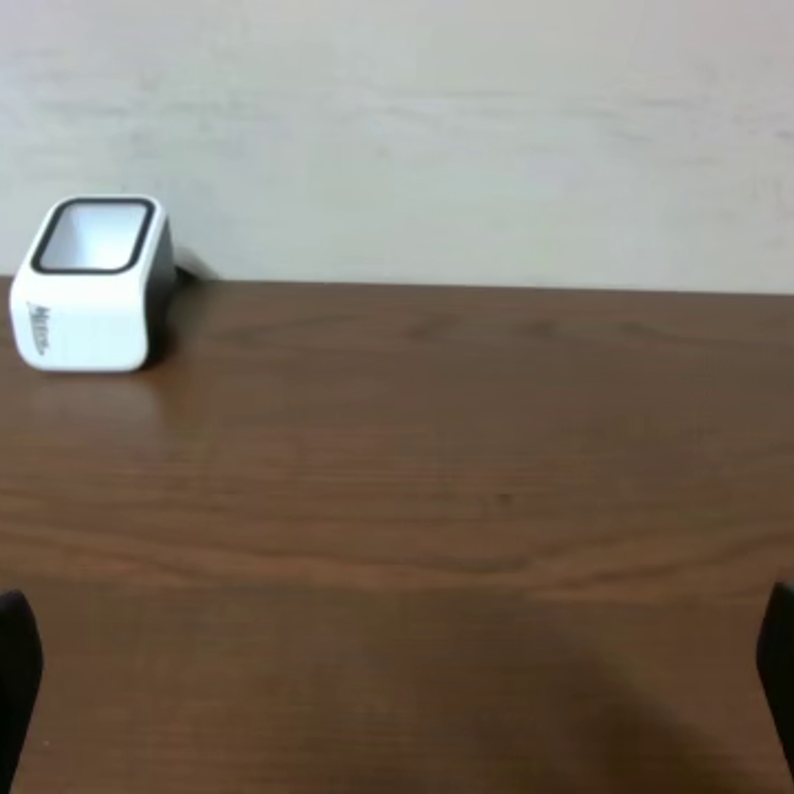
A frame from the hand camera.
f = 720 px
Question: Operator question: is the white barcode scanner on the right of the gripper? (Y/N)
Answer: N

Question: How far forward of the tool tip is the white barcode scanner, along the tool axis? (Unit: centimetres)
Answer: 37.0 cm

